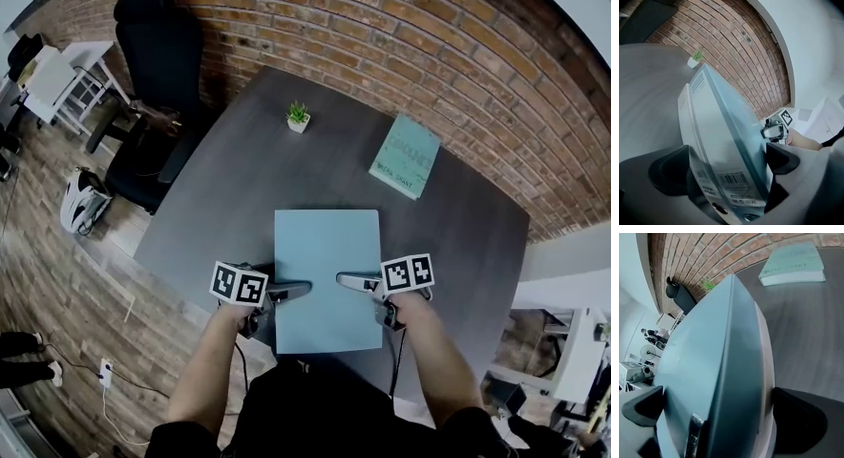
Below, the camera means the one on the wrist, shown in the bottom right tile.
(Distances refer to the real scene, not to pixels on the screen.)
Between point (x=662, y=302) and point (x=781, y=358), the distance is 2.72 m.
Between point (x=793, y=353) and point (x=658, y=305), the distance is 3.17 m.
Between point (x=637, y=318) and point (x=651, y=360), the distance is 2.27 m.
